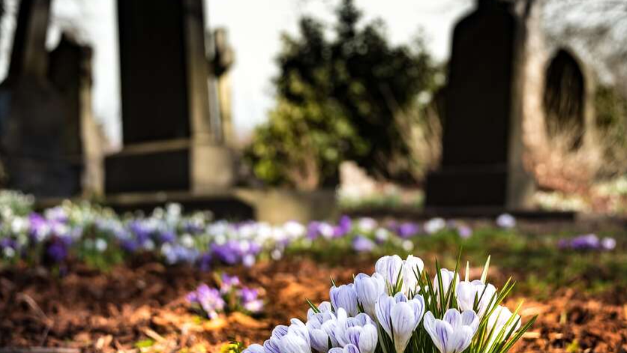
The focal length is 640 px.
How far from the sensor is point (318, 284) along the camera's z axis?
3.35m

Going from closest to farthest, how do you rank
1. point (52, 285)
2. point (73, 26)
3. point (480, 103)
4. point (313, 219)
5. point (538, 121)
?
point (52, 285) < point (313, 219) < point (480, 103) < point (538, 121) < point (73, 26)

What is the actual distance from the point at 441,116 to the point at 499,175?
6161 mm

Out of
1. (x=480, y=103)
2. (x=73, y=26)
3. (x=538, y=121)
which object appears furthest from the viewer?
(x=73, y=26)

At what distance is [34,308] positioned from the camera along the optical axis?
8.73 ft

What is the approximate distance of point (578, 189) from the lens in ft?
41.8

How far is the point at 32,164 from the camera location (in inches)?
429

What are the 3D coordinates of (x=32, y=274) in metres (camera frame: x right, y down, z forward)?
(-1.64, 0.57, 3.78)

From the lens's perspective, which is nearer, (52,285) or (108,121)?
(52,285)

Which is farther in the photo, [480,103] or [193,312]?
[480,103]

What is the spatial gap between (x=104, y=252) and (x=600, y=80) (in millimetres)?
16429

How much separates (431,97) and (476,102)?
680 centimetres

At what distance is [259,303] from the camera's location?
100 inches

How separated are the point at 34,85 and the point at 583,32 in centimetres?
1429

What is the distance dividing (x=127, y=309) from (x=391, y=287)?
1685mm

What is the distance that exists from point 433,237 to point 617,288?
7.97 feet

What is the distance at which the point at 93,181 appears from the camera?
1226 cm

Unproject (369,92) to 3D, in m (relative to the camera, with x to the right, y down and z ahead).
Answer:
(1.40, -2.11, 16.09)

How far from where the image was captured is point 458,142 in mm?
9542

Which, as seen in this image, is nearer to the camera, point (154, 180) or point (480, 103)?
point (154, 180)

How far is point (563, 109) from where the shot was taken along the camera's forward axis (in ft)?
47.5

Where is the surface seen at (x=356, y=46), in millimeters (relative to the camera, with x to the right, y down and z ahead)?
(1095, -3295, 16244)

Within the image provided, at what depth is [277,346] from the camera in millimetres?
1218
